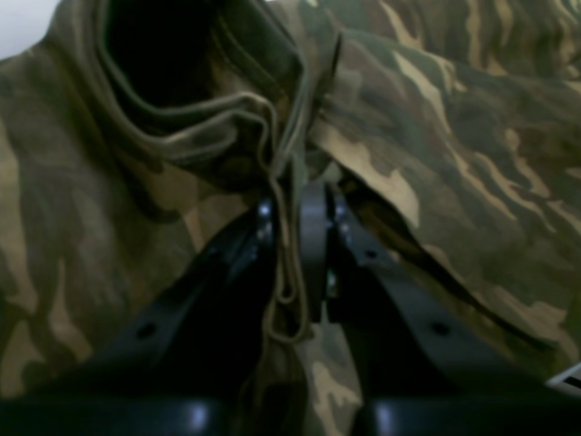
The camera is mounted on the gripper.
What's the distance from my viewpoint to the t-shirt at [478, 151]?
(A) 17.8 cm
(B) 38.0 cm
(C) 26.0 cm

(A)

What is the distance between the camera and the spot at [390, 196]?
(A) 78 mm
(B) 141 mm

(B)

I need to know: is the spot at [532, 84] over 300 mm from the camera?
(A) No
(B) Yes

(A)

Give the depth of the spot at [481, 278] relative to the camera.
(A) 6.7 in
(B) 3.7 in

(A)

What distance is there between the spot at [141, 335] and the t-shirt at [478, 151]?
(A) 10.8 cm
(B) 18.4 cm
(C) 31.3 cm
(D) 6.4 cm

(B)

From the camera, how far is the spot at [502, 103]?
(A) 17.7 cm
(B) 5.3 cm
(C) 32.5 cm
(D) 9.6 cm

(A)

